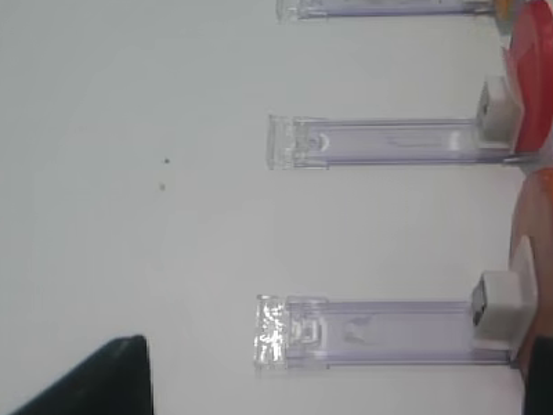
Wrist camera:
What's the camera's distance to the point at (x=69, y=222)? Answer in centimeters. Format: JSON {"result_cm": 39.7}
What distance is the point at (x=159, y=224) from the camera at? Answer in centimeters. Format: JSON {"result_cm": 39.1}
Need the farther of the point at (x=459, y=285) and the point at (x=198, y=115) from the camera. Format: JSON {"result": "point at (x=198, y=115)"}
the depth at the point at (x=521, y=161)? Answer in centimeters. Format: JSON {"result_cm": 39.3}
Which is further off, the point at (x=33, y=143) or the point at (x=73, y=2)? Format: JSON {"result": "point at (x=73, y=2)"}
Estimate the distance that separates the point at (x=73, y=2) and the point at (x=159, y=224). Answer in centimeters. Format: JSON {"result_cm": 22.2}
